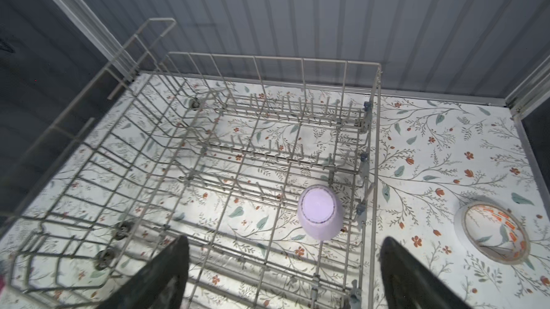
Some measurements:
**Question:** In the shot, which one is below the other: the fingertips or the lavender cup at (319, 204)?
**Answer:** The fingertips.

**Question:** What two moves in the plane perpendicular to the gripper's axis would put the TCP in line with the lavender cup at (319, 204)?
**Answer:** Right 1.9 in and down 4.9 in.

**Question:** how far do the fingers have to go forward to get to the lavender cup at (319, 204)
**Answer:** 5.8 in.

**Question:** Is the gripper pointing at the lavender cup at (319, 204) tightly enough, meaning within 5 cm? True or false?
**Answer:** False.

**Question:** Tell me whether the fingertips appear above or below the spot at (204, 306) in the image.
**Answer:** Above.

